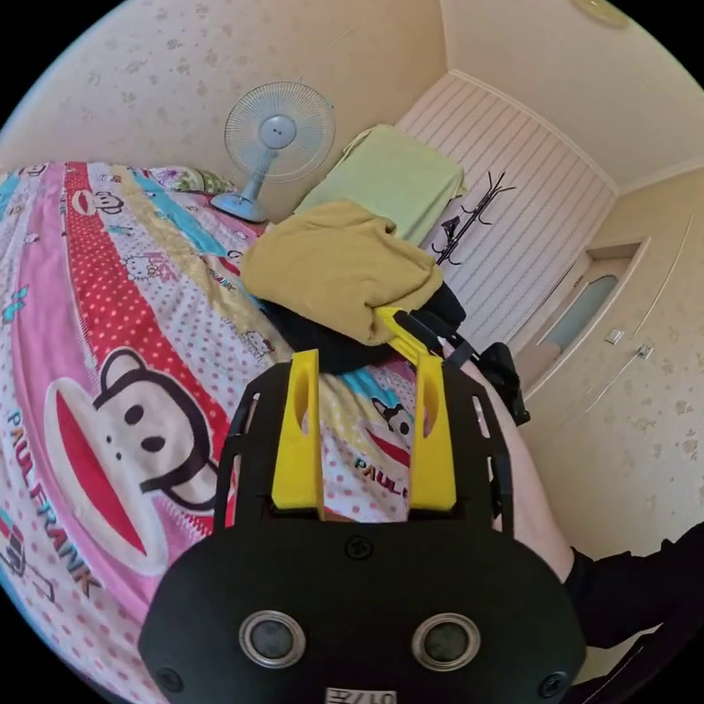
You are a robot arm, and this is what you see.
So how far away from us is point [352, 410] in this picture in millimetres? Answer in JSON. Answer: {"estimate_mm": 428}
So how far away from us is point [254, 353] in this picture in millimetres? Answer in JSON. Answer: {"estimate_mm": 410}
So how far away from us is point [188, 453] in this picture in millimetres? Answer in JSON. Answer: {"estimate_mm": 216}
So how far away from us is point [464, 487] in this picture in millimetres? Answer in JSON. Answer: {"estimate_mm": 61}
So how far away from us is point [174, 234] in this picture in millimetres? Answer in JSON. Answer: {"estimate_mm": 550}
